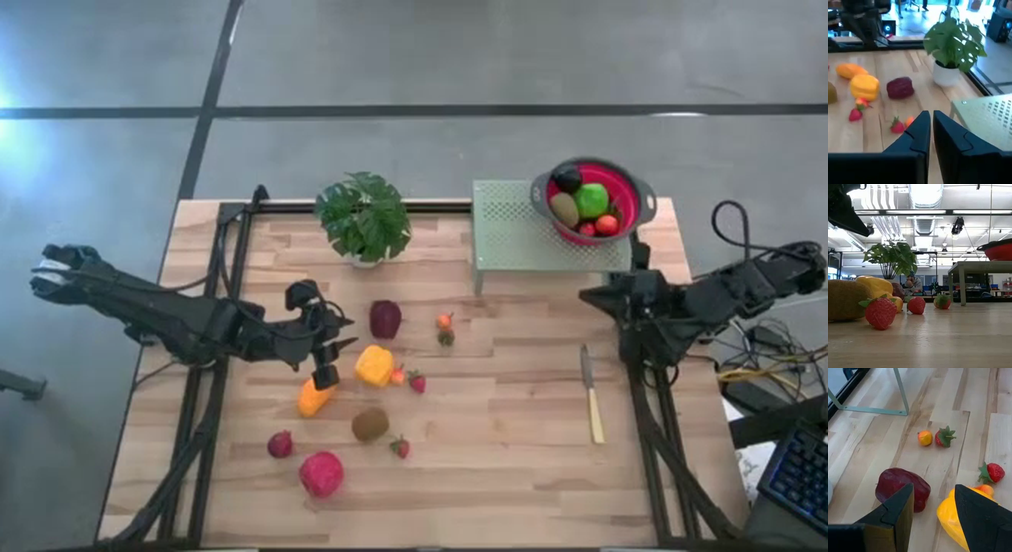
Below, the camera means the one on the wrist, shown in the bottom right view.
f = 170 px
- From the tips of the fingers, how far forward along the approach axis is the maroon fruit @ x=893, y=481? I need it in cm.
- approx. 12.0 centimetres
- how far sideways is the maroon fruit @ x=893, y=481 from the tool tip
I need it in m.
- left 0.048 metres
